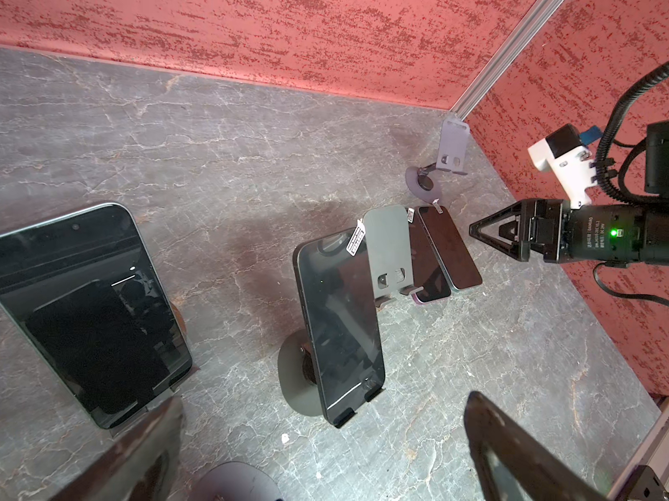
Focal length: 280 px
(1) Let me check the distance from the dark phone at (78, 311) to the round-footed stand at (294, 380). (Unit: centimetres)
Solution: 19.1 centimetres.
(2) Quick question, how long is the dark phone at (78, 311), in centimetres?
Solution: 14.4 centimetres.
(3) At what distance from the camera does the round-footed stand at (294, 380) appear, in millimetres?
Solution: 291 millimetres.
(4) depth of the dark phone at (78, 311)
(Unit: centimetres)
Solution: 17.0 centimetres.
